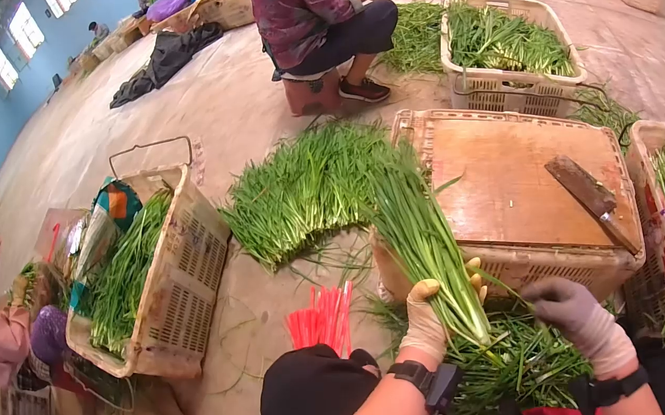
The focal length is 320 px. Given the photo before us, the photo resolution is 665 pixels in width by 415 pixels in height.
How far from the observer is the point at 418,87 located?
1376 mm

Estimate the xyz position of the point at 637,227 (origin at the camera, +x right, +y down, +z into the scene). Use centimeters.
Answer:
(62.7, 3.0, 44.9)

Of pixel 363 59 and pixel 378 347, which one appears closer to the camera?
pixel 378 347

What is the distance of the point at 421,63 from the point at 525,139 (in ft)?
3.31

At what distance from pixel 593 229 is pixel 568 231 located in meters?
0.06

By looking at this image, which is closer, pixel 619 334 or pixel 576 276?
pixel 619 334

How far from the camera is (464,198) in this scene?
0.59m

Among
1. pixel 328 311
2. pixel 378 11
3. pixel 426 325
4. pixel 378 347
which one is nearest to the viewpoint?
pixel 426 325

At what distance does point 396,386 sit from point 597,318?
28.4cm

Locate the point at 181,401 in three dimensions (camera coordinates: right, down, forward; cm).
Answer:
(-57.7, 66.7, 92.3)

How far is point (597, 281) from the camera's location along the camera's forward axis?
0.51 m

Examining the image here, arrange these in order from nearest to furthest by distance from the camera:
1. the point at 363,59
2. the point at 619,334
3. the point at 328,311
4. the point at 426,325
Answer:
the point at 619,334
the point at 426,325
the point at 328,311
the point at 363,59

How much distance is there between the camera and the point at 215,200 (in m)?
1.33

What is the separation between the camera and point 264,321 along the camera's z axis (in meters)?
1.01

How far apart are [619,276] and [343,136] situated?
107.7 centimetres

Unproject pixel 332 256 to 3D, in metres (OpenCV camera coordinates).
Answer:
(-0.002, 0.158, 1.046)

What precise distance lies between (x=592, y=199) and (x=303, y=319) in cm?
83.2

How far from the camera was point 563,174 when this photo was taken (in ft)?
1.80

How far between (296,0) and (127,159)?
1359 millimetres

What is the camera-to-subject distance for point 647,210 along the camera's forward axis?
537 millimetres

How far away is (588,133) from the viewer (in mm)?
590

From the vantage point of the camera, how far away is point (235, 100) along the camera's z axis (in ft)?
5.71

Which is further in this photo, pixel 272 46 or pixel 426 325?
pixel 272 46
